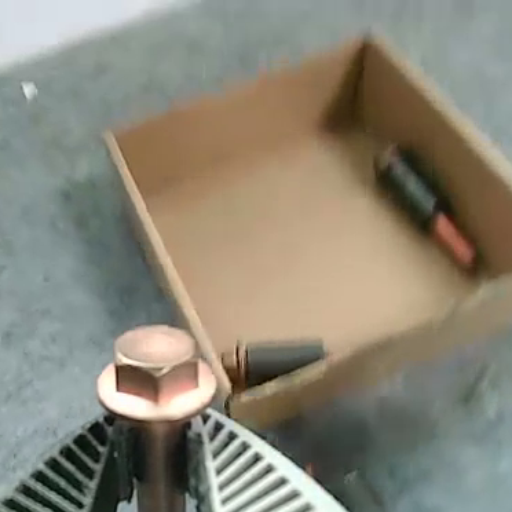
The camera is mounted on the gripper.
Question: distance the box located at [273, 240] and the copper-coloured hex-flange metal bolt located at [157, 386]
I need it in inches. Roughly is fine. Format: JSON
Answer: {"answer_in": 9}

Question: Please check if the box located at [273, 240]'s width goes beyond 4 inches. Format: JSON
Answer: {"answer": true}

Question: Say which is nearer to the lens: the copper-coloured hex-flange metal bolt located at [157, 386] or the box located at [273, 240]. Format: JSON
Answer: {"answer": "copper-coloured hex-flange metal bolt"}

